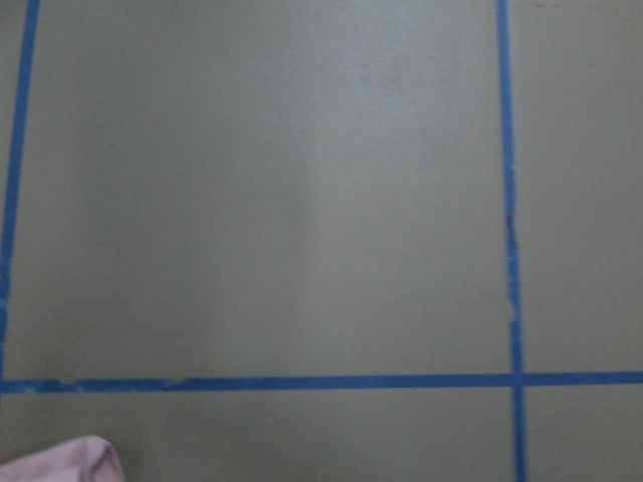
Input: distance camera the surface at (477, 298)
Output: 40.2 cm.
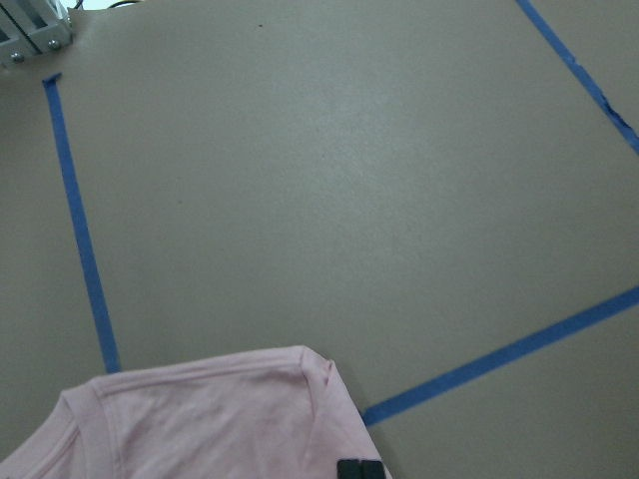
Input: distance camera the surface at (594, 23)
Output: 38.1 cm.
